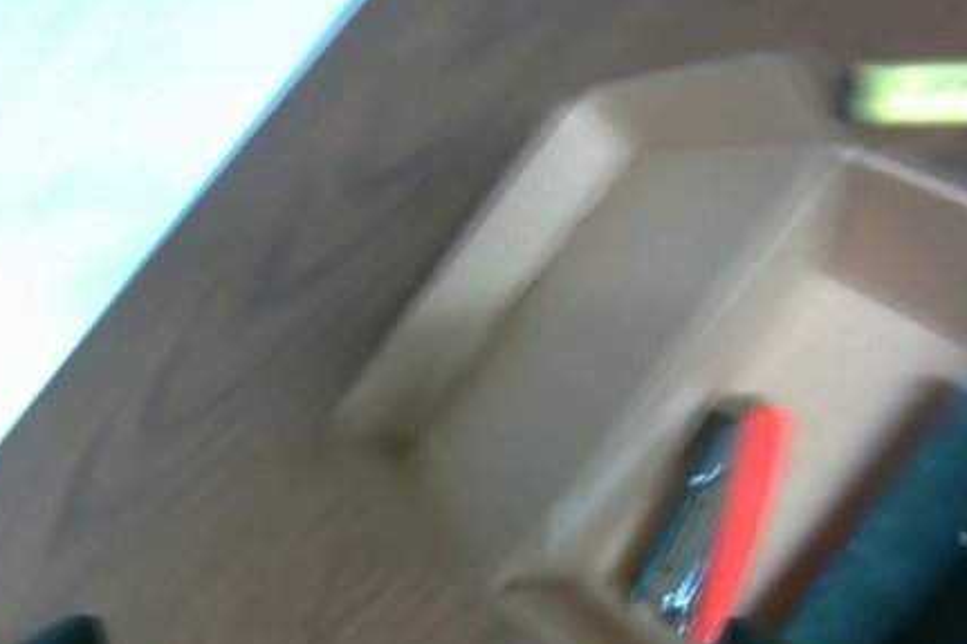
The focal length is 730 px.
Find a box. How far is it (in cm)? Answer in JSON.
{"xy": [707, 252], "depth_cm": 26.1}
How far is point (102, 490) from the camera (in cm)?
46.8
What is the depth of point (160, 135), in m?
0.45
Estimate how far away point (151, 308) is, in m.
0.49
